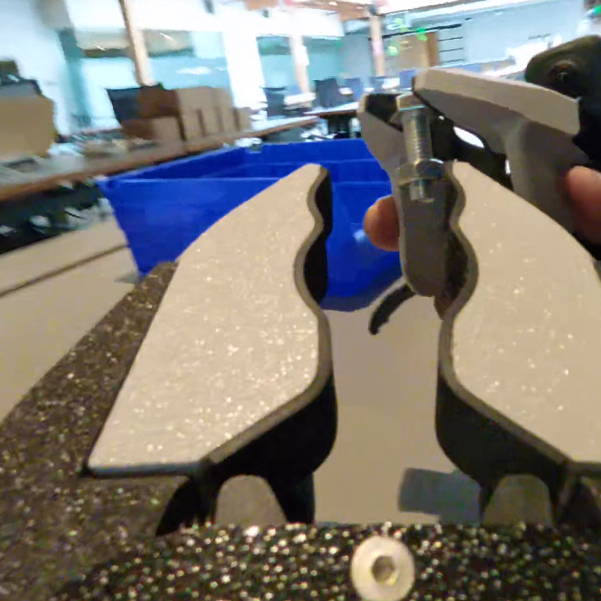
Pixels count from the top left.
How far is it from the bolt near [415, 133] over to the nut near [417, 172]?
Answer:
Roughly 1.2 cm.
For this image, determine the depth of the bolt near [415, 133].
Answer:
Roughly 13.8 cm.
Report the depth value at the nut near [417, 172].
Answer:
Roughly 13.8 cm.
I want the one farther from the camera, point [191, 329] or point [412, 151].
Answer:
Point [412, 151].
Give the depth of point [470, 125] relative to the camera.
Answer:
Roughly 14.0 cm.
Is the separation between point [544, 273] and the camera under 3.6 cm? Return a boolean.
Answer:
False
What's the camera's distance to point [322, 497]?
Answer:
Roughly 24.2 cm.
